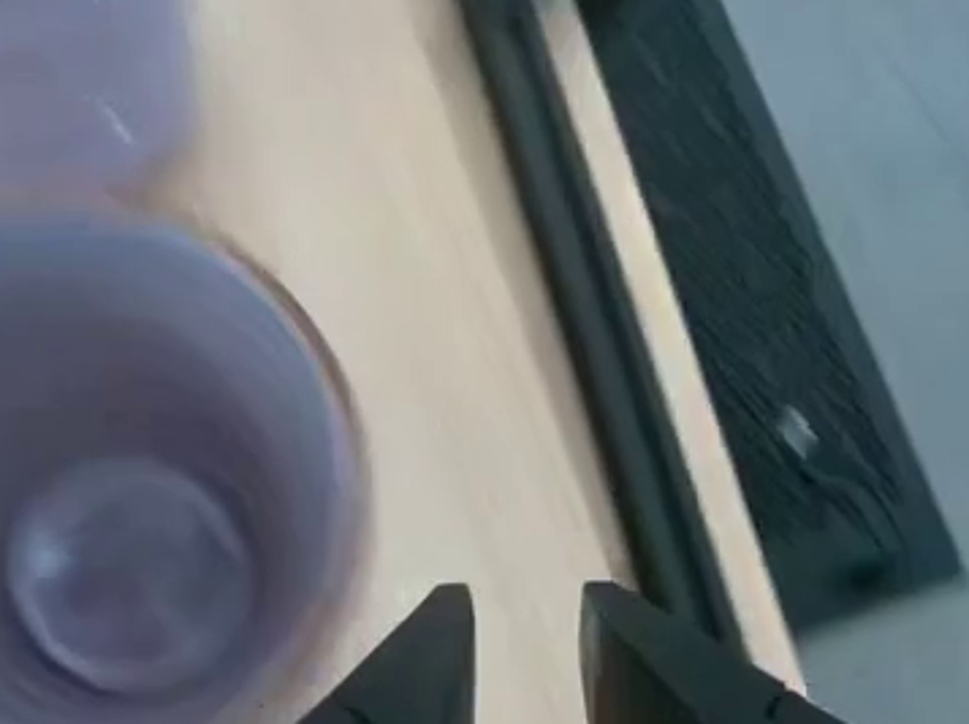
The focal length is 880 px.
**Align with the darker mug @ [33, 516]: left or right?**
Left.

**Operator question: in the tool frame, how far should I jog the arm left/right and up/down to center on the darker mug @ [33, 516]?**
Left by 106 mm; down by 28 mm.

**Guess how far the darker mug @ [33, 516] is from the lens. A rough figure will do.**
Approximately 205 mm.

